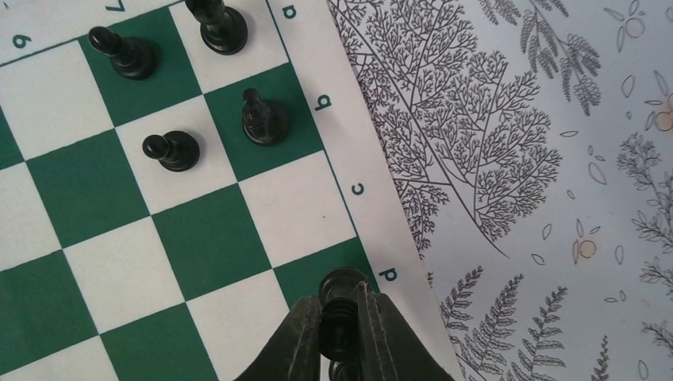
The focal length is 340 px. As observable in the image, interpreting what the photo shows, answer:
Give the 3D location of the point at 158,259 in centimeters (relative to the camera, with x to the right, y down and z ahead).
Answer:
(-7.1, 2.6, 13.5)

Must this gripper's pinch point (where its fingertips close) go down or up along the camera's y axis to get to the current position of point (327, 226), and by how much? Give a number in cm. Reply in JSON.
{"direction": "up", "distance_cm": 2.1}

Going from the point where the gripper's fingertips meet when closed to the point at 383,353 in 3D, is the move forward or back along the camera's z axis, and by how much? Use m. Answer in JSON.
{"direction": "back", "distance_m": 0.032}

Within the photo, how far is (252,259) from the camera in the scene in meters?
0.14

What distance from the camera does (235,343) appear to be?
13.7cm

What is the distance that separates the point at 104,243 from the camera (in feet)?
0.44

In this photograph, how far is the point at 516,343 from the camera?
143mm

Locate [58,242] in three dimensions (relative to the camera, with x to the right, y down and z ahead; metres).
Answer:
(-0.110, 0.019, 0.133)

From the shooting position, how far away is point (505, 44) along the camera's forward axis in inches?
5.46

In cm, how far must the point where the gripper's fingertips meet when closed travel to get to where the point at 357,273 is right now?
2.8

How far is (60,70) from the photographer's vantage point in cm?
13.1

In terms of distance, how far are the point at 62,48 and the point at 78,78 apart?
0.043ft

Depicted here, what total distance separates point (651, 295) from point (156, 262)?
207 millimetres

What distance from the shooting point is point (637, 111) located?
0.14m

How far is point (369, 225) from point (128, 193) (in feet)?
0.32

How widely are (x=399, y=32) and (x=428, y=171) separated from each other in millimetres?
57

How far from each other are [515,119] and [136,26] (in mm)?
156

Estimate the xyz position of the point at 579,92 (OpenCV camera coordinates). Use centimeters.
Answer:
(10.1, -4.2, 14.1)

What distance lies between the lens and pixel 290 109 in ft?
0.44

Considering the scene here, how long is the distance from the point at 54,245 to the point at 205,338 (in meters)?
0.07

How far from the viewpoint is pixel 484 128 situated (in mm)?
140

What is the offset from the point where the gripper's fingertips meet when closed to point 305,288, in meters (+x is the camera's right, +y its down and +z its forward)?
(-0.015, 0.004, 0.042)
